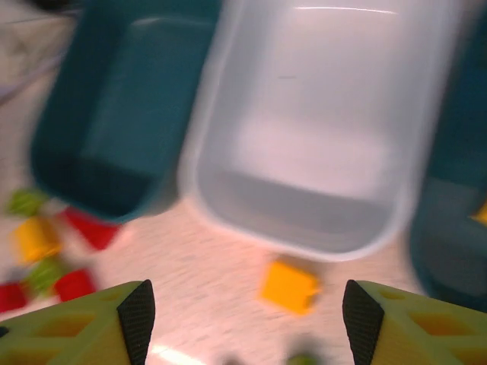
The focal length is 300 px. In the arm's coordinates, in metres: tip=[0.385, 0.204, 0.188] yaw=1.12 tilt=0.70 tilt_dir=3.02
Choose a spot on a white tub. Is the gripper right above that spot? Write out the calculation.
White tub: pixel (296, 208)
Going straight down, the gripper lands at: (301, 261)
Gap right in the picture: about -0.003 m
Gap up in the picture: about 0.047 m
Picture right, in the arm's axes = (cos(yaw), sin(yaw)) = (cos(1.12), sin(1.12)) = (0.436, 0.900)
Picture up, in the arm's axes = (-sin(yaw), cos(yaw)) = (-0.900, 0.436)
Move = gap right * picture right + gap up * picture up = -0.003 * (0.436, 0.900) + 0.047 * (-0.900, 0.436) = (-0.044, 0.018) m
Target = tip + move = (0.385, 0.204) + (-0.044, 0.018) = (0.341, 0.222) m
Distance to move = sqrt((-0.044)^2 + 0.018^2) = 0.048 m
Lined up (within 0.02 m)? 0.048 >= 0.02, so no
